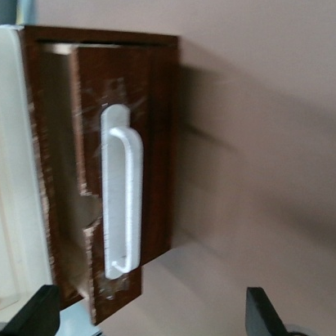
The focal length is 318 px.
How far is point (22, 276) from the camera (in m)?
0.39
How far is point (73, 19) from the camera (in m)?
0.58
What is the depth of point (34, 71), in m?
0.31
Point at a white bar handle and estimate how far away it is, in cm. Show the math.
Pixel: (120, 203)
Edges: (121, 103), (125, 273)
Span in the image = sqrt((125 - 121)^2 + (273 - 103)^2) = 170 px
Real span ≈ 19.0 cm
Depth = focal length * real span / span in the image = 318 * 19.0 / 170 = 35.5 cm
